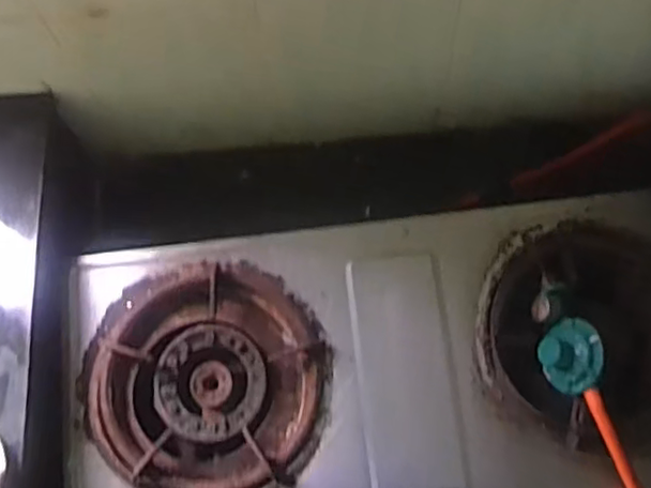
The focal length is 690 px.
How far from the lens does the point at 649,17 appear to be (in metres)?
0.70

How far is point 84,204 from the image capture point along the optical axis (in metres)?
0.90

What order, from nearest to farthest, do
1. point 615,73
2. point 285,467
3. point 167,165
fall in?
point 285,467
point 615,73
point 167,165

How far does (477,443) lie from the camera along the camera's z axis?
0.70 meters

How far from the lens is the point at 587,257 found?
2.445 feet

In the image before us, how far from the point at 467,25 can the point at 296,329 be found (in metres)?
0.36

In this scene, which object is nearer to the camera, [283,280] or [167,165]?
[283,280]

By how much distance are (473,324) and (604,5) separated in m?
0.35

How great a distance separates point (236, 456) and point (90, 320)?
0.692 feet

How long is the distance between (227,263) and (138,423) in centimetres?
18.5

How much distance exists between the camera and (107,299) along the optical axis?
752 mm

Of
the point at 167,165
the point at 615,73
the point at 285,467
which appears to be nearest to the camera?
the point at 285,467

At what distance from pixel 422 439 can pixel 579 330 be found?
19.4 cm

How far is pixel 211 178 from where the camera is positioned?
92.4 cm

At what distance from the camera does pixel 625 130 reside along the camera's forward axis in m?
0.88

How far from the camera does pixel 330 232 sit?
76.1 cm

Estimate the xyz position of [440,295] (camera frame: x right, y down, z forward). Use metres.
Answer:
(0.124, 0.056, 0.739)

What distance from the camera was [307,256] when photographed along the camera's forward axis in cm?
75.5

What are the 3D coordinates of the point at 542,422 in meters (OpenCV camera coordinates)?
(0.219, 0.180, 0.690)

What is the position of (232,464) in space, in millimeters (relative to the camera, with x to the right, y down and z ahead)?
(-95, 228, 725)

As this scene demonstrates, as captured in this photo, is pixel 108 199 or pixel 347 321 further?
pixel 108 199

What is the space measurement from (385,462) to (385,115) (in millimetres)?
419
